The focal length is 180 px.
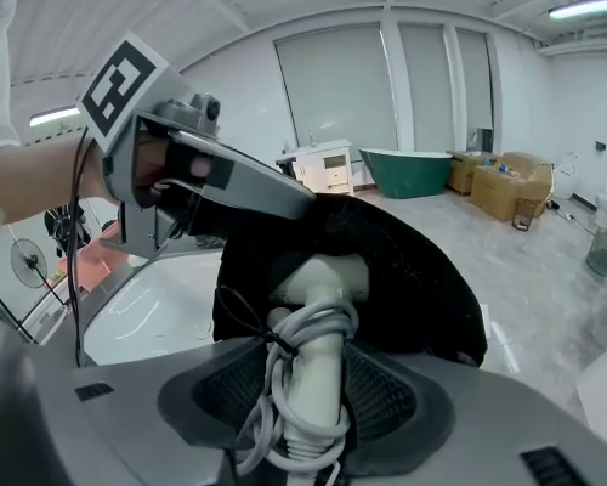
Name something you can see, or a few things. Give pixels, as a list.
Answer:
- black bag (425, 273)
- white hair dryer (323, 335)

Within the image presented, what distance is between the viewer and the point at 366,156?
2213 mm

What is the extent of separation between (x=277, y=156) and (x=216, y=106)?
3.00 m

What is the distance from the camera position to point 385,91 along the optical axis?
2135 mm

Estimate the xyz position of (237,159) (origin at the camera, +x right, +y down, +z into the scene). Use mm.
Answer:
(-37, -47, 95)

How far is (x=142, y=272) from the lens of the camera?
16.16 inches

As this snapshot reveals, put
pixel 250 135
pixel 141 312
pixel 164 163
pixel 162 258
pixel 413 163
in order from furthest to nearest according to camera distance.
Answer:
pixel 250 135 → pixel 413 163 → pixel 162 258 → pixel 141 312 → pixel 164 163

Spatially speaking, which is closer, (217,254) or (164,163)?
(164,163)

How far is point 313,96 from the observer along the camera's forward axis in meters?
2.34

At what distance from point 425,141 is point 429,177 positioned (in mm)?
882

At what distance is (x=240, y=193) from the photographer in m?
0.10

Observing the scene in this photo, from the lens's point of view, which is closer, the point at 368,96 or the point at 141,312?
the point at 141,312

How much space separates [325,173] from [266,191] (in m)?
2.44

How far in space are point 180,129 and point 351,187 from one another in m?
2.53

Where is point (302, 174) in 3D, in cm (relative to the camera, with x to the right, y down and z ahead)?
(-0.9, -92.5, 240.3)

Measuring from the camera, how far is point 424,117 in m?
2.19

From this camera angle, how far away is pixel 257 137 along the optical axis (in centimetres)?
269.2

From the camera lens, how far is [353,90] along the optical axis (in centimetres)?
221.0
